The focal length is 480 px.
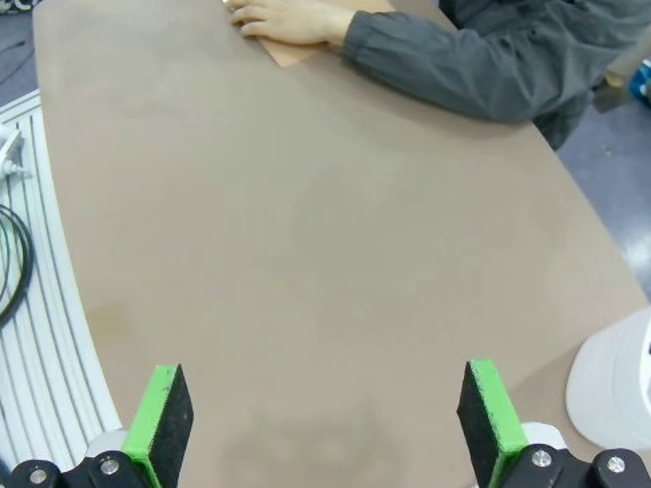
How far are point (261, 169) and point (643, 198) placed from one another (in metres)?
1.710

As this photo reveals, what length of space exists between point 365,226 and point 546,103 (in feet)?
0.912

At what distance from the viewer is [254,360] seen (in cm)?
46.2

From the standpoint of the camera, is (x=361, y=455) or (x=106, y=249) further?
(x=106, y=249)

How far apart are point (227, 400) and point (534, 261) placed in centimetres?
36.3

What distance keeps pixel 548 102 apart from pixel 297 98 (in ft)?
1.035

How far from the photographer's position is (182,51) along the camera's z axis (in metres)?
0.613

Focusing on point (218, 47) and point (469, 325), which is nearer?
point (469, 325)

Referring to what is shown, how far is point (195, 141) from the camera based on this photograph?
1.824 ft

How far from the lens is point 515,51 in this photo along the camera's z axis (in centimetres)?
52.4

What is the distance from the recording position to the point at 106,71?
1.952ft

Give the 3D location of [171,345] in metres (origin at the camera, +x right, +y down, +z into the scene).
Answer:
(-0.154, 0.102, 0.462)

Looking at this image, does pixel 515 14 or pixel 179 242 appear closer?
pixel 179 242

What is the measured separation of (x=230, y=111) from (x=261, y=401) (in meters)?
0.344

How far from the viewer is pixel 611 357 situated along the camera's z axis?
0.390 m

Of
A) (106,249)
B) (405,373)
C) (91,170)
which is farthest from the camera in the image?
(91,170)

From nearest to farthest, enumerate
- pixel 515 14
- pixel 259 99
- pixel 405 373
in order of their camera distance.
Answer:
pixel 405 373, pixel 259 99, pixel 515 14

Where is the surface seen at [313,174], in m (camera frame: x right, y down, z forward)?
(-0.014, -0.079, 0.545)

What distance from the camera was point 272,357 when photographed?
0.464m

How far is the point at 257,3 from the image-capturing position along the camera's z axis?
600 millimetres

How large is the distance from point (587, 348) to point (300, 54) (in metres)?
0.506

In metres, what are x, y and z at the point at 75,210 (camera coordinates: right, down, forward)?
(-0.291, -0.038, 0.514)

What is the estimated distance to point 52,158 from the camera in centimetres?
53.8
